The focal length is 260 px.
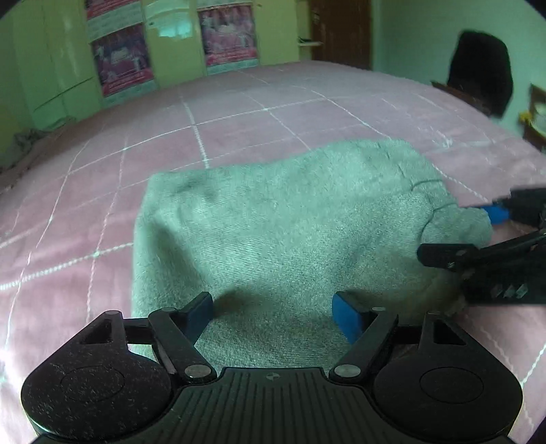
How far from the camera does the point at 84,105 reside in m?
1.249

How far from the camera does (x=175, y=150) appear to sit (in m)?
0.421

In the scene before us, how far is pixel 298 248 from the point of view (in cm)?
19.0

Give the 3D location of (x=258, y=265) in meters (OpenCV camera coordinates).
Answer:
(-0.008, 0.021, 0.182)

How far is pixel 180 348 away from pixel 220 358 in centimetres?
7.0

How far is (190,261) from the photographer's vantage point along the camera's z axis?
0.191 meters

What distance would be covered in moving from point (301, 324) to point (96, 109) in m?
1.945

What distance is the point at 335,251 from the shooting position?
0.596 ft

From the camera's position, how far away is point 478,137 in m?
0.398

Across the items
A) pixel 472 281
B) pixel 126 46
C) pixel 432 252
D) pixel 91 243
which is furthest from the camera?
pixel 126 46

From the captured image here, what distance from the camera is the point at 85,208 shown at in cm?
34.0

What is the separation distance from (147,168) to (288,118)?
28.0cm

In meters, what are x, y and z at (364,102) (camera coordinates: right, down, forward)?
(0.223, -0.317, 0.516)

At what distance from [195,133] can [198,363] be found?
477 mm

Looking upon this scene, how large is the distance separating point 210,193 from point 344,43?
2.903m

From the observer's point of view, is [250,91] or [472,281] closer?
[472,281]

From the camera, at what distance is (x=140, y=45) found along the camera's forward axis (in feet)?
3.843

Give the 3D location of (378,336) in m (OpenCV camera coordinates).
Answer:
(0.038, 0.035, 0.080)

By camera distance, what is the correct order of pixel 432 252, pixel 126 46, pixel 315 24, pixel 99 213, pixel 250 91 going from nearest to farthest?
pixel 432 252
pixel 99 213
pixel 250 91
pixel 126 46
pixel 315 24

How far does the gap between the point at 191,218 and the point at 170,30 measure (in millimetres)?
1774

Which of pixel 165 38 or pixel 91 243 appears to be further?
pixel 165 38

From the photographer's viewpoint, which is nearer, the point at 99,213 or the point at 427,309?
the point at 427,309

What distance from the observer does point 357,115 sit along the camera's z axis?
458mm
